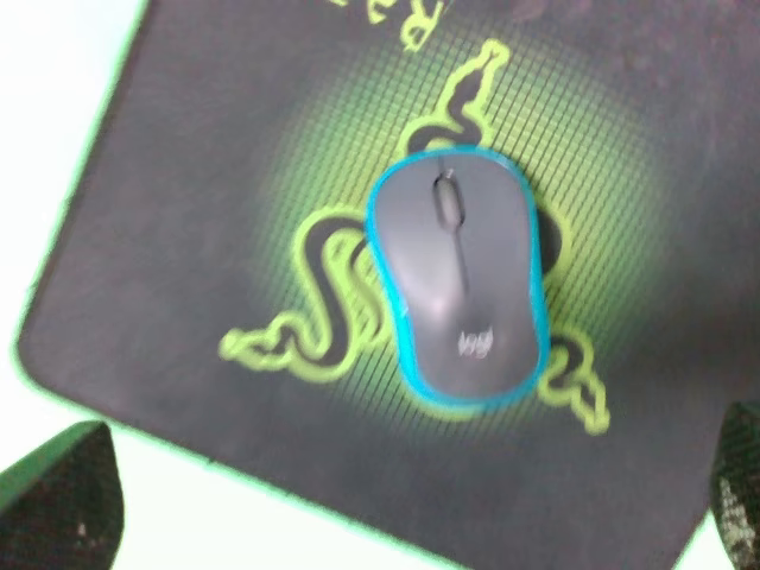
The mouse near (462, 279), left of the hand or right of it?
right
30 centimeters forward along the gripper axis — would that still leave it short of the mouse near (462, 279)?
no
